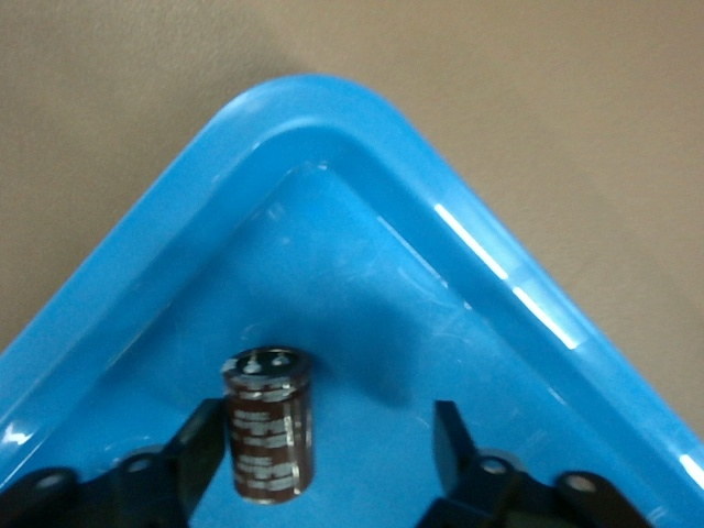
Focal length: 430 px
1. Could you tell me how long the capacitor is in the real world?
The maximum extent of the capacitor is roughly 4.9cm.
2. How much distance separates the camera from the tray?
The z-distance from the camera to the tray is 11.5cm.
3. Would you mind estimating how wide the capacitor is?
Side to side, the width of the capacitor is about 2.7cm.
